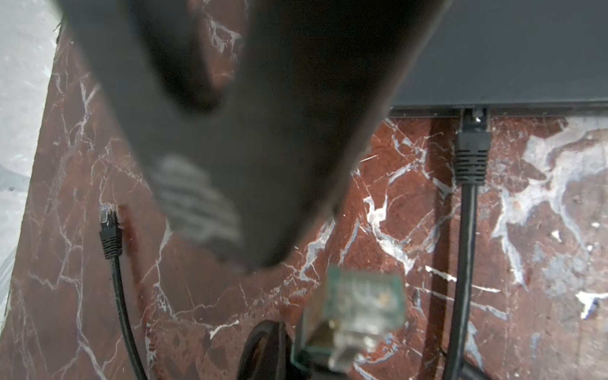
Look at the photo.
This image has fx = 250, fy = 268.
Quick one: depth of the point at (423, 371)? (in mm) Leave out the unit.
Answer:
122
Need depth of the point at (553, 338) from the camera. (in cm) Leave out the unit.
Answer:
10.6
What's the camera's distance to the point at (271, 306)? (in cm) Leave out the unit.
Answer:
15.4
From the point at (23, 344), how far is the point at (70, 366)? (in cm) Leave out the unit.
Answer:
8.4
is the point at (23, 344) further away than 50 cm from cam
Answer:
no
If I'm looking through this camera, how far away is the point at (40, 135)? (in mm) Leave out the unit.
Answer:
276
